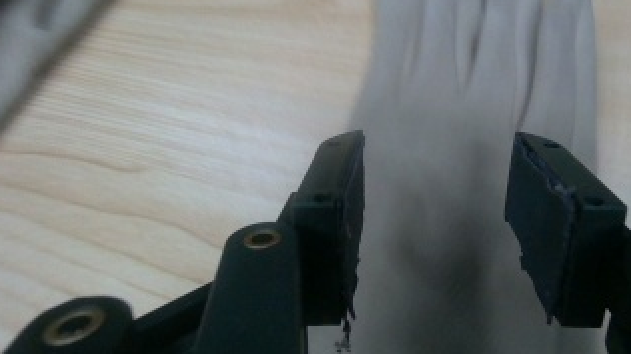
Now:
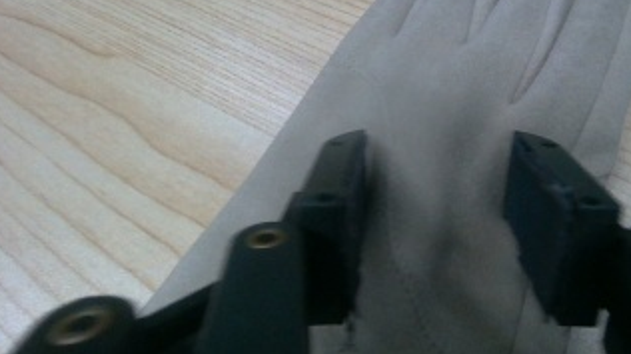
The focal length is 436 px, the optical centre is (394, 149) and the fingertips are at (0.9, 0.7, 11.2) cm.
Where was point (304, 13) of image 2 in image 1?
[307, 94]
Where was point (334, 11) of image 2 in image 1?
[333, 87]
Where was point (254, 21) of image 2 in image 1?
[265, 109]
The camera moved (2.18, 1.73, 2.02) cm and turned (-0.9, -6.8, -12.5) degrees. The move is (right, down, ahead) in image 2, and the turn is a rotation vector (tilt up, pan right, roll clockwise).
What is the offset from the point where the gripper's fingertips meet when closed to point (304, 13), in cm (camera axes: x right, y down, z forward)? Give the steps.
Match in image 1: (307, 94)
Lens distortion: small
With the camera's turn undone = (307, 94) rotated by (0.9, 6.8, 12.5) degrees = (374, 76)
Shift in x = 374 − 304 = 70 px
Pixels from centre = 374 − 394 = -20 px
Depth = (focal length × move right − pixels from centre × move ahead) / shift = (436 × 2.18 − (-20) × 2.02) / 70 = (950.48 − (-40.4)) / 70 = 990.88 / 70 = 14.2 cm
Right of the camera = (x − centre x) × depth / focal length = (304 − 394) × 14.2 / 436 = -2.9 cm
Down from the camera = (y − centre y) × depth / focal length = (13 − 149) × 14.2 / 436 = -4.4 cm
From the fingertips = (right, down, depth) − fingertips = (-2.9, -4.4, 14.2) − (0.9, 0.7, 11.2) = (-3.8, -5.1, 3.0) cm
Between the fingers? no
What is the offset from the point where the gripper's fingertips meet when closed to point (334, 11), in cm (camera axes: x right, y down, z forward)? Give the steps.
Match in image 1: (333, 87)
Lens distortion: small
With the camera's turn undone = (333, 87) rotated by (0.9, 6.8, 12.5) degrees = (400, 74)
Shift in x = 400 − 334 = 66 px
Pixels from centre = 400 − 394 = 6 px
Depth = (focal length × move right − pixels from centre × move ahead) / shift = (436 × 2.18 − 6 × 2.02) / 66 = (950.48 − 12.12) / 66 = 938.36 / 66 = 14.2 cm
Right of the camera = (x − centre x) × depth / focal length = (334 − 394) × 14.2 / 436 = -2.0 cm
Down from the camera = (y − centre y) × depth / focal length = (11 − 149) × 14.2 / 436 = -4.5 cm
From the fingertips = (right, down, depth) − fingertips = (-2.0, -4.5, 14.2) − (0.9, 0.7, 11.2) = (-2.9, -5.2, 3.0) cm
Between the fingers? no
